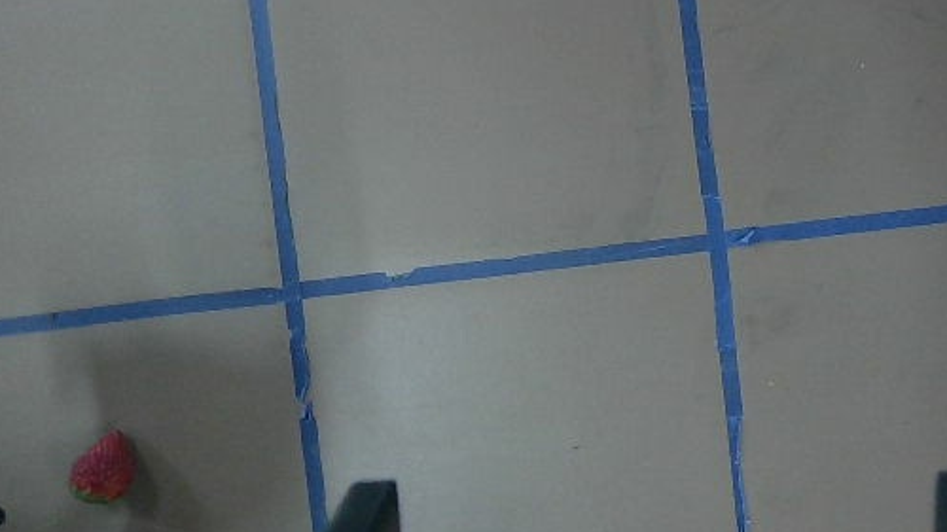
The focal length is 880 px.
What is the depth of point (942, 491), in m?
0.143
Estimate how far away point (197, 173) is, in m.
0.497
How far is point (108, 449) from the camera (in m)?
0.486
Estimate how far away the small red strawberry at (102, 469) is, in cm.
48.9
